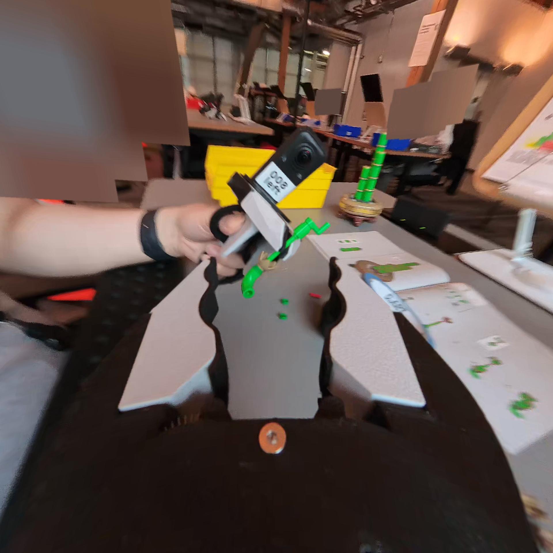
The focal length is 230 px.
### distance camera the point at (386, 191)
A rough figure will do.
Approx. 306 cm.

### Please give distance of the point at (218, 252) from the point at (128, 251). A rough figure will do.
Approx. 13 cm.

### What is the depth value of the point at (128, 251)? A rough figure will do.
Approx. 28 cm.

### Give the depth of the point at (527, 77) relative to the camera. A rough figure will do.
Approx. 465 cm.

